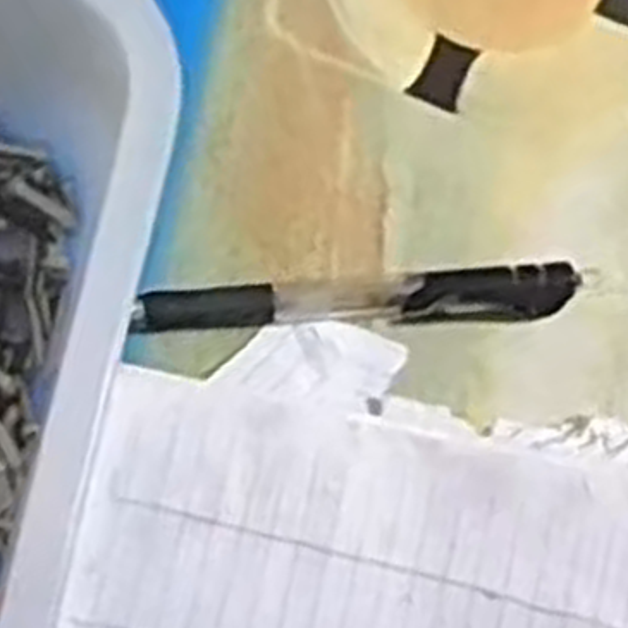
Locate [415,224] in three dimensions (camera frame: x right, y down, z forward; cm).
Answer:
(2.9, -2.6, 39.5)

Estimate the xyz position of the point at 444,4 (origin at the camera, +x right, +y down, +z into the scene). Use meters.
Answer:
(0.039, -0.094, 0.413)

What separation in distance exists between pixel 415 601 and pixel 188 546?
2.46 inches

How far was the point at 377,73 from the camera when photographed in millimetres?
407

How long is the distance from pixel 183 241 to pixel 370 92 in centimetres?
7.3

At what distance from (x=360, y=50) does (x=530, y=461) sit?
0.13 meters

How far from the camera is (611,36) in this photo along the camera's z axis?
0.41m

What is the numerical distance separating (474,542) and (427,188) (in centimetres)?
10.5

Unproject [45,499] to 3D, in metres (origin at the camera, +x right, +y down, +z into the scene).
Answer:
(-0.062, 0.043, 0.305)

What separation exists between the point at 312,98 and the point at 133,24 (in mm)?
85

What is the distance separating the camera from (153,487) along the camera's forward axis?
362mm

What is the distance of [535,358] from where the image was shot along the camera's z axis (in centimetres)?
38.7

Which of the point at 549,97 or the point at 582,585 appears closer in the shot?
the point at 582,585

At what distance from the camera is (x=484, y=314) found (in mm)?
387

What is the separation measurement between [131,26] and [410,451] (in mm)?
136

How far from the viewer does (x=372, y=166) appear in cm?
39.9

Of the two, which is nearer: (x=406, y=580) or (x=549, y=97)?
(x=406, y=580)

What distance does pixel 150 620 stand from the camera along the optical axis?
1.156 ft

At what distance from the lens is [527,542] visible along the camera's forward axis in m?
0.36

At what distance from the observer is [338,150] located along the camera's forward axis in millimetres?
400

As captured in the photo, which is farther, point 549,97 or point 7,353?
point 549,97
